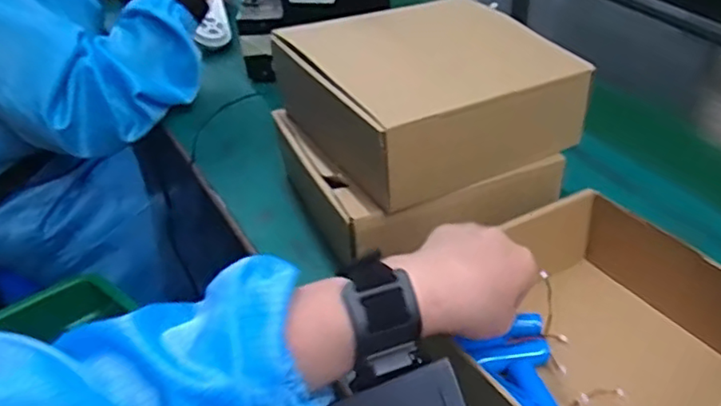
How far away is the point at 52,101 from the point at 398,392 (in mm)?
528

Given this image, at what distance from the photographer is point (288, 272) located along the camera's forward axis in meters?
0.316

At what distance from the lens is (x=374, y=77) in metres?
0.550

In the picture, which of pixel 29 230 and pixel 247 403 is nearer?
pixel 247 403

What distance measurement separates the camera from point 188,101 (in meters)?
0.755

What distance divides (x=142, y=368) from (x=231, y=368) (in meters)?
0.041

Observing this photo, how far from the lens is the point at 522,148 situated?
480mm

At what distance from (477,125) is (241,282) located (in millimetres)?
230

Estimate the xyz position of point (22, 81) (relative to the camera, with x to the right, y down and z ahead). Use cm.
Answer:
(-32.3, -11.4, 68.4)

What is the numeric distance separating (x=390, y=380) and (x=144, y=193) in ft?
2.289

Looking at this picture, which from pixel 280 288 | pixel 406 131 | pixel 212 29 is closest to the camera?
pixel 280 288

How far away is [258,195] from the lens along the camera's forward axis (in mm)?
627

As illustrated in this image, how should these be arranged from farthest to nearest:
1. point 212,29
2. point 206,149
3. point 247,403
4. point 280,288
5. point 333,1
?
point 212,29 → point 333,1 → point 206,149 → point 280,288 → point 247,403

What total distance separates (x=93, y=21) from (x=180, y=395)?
0.721 m

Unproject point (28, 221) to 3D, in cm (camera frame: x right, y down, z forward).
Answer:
(-42.5, 3.0, 89.2)

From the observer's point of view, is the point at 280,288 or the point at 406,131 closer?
the point at 280,288

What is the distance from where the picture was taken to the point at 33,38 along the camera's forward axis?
0.673 m

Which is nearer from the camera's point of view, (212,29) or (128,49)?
(128,49)

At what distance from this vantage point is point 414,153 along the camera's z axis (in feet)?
1.441

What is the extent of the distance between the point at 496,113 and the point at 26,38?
47.6 cm

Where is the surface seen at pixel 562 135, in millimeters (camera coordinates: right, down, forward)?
(168, -56, 492)

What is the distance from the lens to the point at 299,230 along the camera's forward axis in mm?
592

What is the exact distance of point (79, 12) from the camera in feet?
2.762
